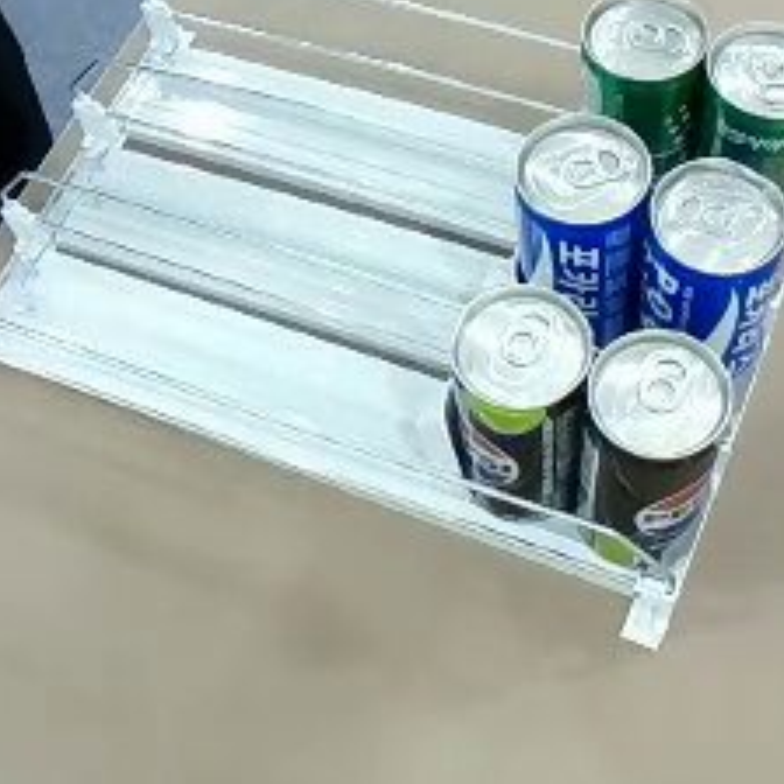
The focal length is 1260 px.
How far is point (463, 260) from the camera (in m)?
0.604
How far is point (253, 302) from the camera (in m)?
0.610
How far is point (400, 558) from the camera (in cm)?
55.4
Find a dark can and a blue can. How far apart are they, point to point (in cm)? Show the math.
Dark can: pixel (642, 40), depth ~ 48.1 cm
Blue can: pixel (586, 173), depth ~ 45.7 cm
Gap across the image ~ 6.9 cm
Depth gap = 48.1 - 45.7 = 2.4 cm
Total distance = sqrt(gap across the image**2 + depth gap**2) = sqrt(6.9**2 + 2.4**2) = 7.3 cm
